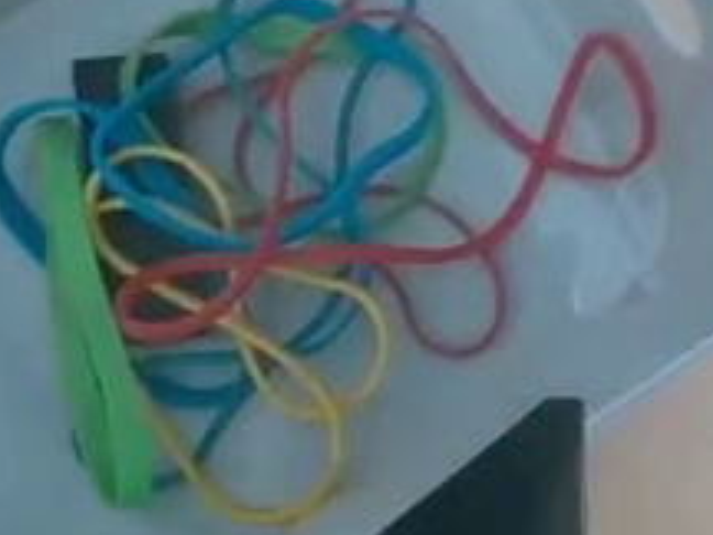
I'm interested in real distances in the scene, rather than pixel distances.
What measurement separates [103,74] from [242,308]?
0.055 meters

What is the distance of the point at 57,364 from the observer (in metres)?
0.239

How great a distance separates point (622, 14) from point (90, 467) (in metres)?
0.140

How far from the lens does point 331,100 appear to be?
23.8 centimetres

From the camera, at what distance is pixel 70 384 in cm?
23.7

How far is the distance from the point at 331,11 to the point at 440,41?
23mm

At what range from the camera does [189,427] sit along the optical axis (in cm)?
23.7

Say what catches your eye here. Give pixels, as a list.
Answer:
- rubber bands (259, 232)

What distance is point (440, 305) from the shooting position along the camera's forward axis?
234mm

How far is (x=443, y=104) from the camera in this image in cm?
23.5

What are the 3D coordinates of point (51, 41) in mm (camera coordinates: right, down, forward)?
(-62, -48, 245)

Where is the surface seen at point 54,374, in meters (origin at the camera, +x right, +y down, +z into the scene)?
(-0.060, 0.022, 0.242)

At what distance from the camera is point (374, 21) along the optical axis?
0.237m

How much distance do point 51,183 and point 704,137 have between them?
0.420 feet

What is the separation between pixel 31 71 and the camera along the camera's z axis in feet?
0.805
